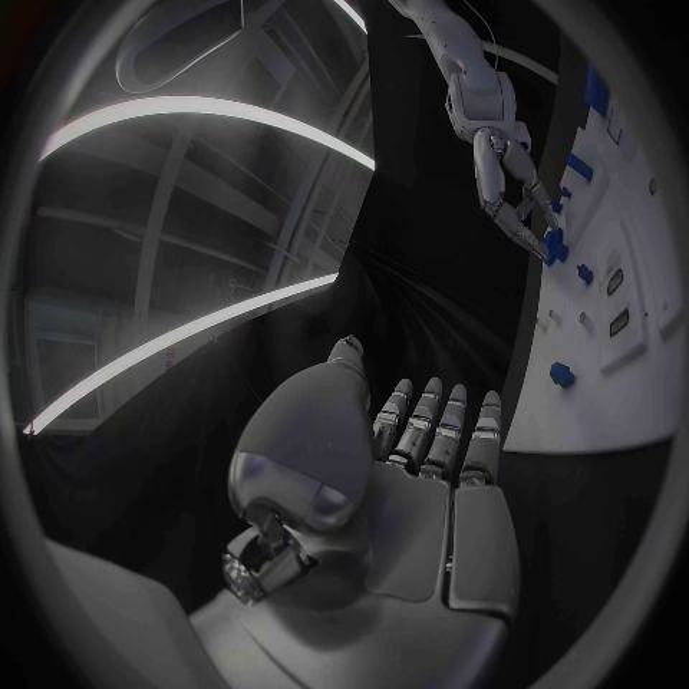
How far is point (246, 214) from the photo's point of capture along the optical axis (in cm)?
193.7

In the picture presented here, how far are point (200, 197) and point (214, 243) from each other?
463mm

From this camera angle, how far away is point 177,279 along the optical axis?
1.637 metres

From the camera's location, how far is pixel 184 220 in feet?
4.525

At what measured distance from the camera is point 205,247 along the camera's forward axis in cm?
171.8

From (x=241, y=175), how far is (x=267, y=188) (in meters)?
0.385

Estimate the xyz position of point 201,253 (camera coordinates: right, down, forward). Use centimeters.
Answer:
(-163.6, -83.1, 175.5)

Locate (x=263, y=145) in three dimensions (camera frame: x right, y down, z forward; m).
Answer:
(-0.963, -1.829, 1.678)

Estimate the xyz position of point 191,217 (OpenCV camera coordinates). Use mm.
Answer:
(-1553, -1024, 1431)

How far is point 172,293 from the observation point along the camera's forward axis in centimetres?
165.8

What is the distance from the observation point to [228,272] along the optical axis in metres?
2.122

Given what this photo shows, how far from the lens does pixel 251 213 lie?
198.4 centimetres

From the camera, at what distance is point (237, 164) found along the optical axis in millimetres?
1555

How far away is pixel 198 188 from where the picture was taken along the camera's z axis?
134.3cm
